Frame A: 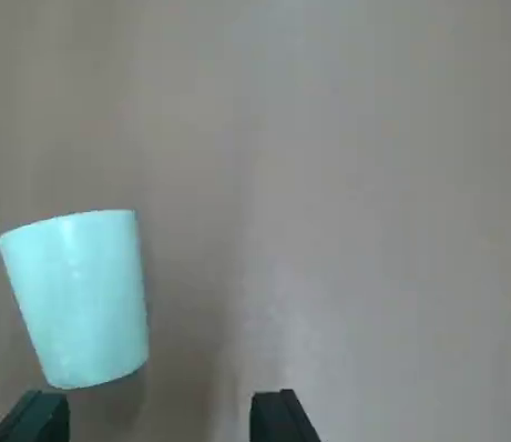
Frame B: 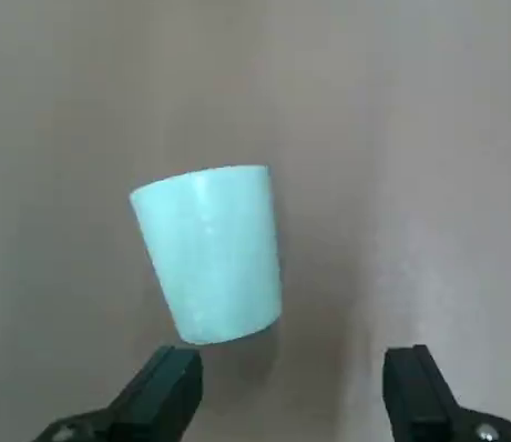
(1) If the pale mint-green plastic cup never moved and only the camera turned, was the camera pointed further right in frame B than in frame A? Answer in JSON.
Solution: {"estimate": "no"}
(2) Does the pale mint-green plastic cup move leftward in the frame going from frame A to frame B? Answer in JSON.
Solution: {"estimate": "no"}
